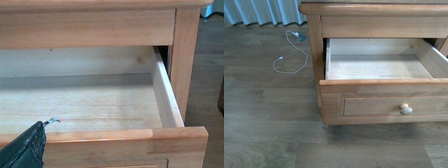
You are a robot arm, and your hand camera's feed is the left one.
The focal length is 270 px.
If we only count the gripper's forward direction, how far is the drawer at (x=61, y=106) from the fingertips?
0.297 m
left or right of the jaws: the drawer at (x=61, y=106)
left
